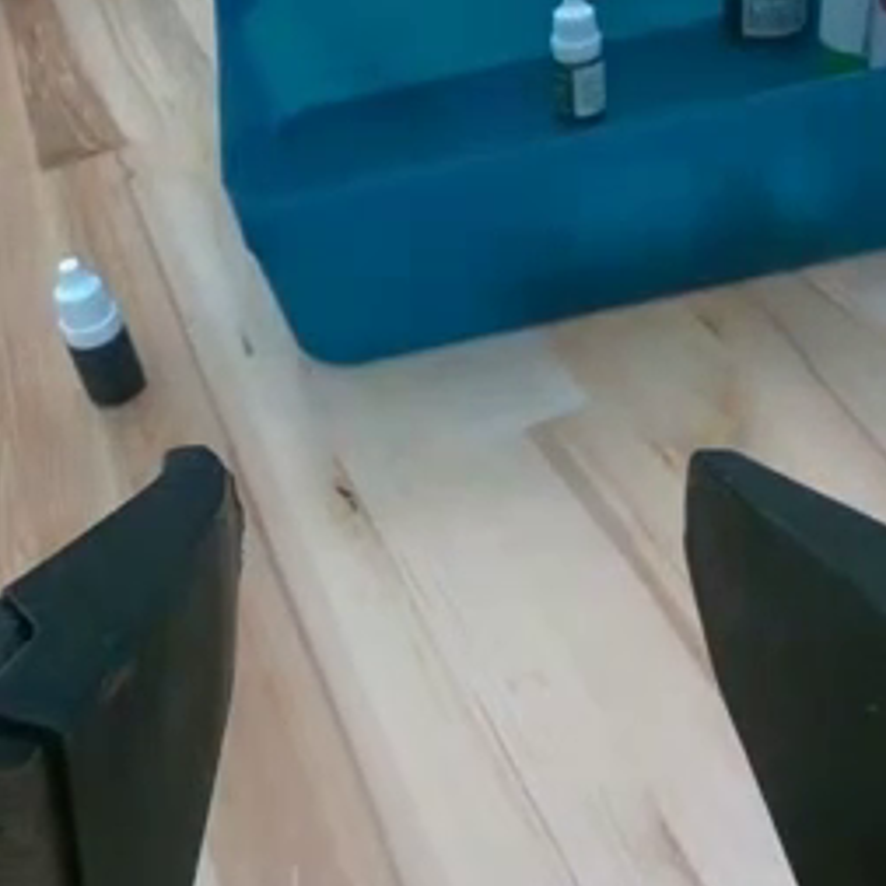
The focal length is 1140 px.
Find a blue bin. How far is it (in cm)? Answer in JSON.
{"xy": [450, 218], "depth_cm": 31.1}
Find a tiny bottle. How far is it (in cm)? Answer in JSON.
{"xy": [92, 327], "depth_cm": 33.8}
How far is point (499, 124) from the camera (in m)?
0.443
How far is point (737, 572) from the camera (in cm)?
9.4
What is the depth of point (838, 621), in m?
0.078
